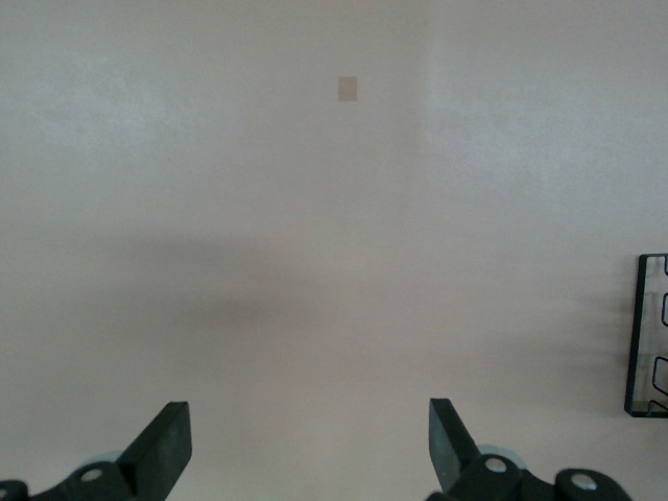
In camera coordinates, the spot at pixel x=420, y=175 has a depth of 52.3 cm.
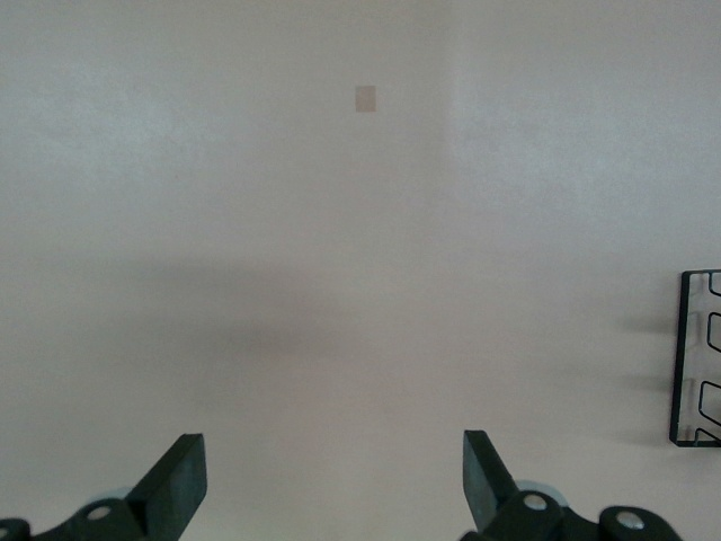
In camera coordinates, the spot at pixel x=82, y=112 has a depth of 53.6 cm.
